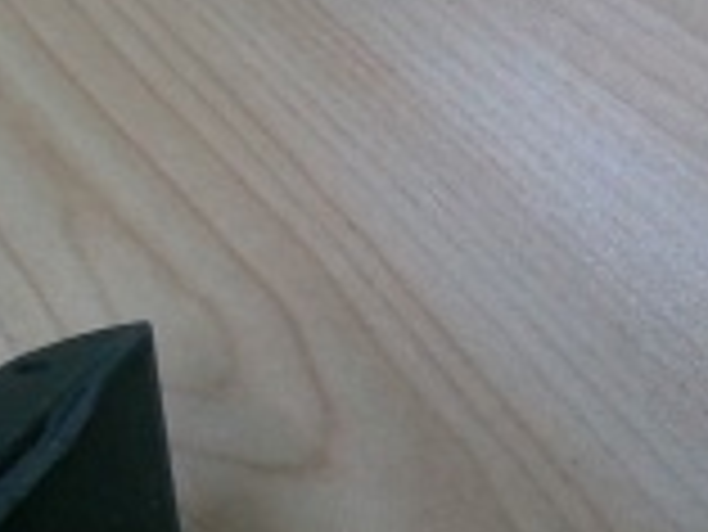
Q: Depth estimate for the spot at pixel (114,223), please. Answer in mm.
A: 123 millimetres.
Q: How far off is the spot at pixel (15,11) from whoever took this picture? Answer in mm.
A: 142 millimetres.
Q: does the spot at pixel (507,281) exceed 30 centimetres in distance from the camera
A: No.
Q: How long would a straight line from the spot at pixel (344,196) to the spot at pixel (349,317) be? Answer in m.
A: 0.016 metres.
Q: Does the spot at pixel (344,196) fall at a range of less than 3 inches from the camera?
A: No.
